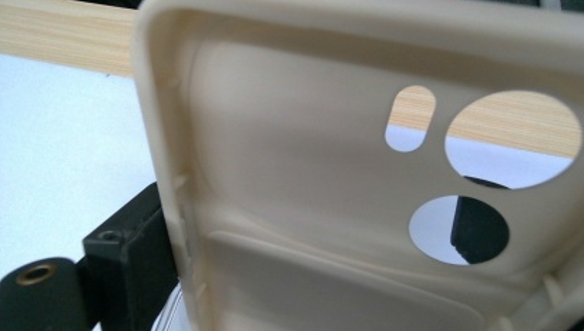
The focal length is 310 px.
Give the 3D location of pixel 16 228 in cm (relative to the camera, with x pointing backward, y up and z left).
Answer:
(-18.8, -3.9, 16.8)

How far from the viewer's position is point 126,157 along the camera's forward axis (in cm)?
20.3

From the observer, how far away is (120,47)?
0.246 meters

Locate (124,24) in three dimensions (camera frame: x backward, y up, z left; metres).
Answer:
(-0.258, 0.118, 0.140)

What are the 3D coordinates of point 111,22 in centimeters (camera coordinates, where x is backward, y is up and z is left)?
(-26.0, 12.1, 15.2)

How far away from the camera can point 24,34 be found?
10.26 inches

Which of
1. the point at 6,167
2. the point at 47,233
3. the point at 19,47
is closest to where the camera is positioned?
the point at 47,233

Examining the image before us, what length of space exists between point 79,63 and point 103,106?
0.171ft

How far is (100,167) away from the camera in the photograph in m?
0.201

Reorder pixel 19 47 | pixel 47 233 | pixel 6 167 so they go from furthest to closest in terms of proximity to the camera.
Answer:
pixel 19 47 > pixel 6 167 > pixel 47 233

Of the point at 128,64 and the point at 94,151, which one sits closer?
the point at 94,151

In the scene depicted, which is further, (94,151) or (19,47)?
(19,47)

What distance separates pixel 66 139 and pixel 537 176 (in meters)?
0.310

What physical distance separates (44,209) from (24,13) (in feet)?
0.651

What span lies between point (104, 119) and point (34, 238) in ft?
0.283

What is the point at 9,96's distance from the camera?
232mm

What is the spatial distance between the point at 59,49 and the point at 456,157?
1.024 ft

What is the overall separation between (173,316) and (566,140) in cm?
26.1

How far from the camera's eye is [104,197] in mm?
192

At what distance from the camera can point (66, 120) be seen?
0.719 ft

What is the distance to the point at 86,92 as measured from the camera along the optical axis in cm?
22.8

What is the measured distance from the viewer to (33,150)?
0.691 ft
